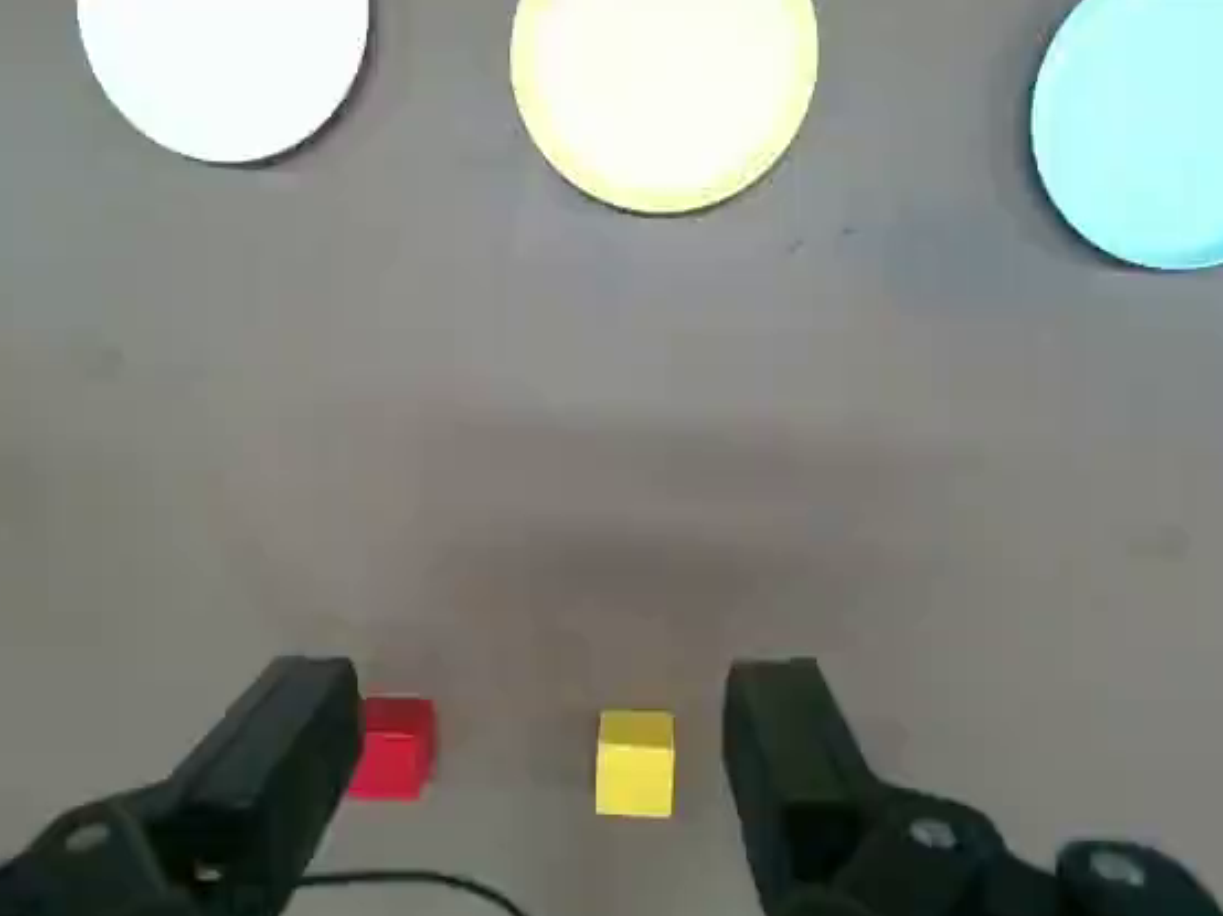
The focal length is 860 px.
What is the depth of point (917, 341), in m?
0.545
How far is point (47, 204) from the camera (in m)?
0.561
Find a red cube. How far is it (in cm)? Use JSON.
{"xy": [400, 749], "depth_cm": 54.6}
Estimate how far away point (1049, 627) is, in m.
0.569
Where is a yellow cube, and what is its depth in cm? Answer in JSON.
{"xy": [634, 762], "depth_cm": 54.4}
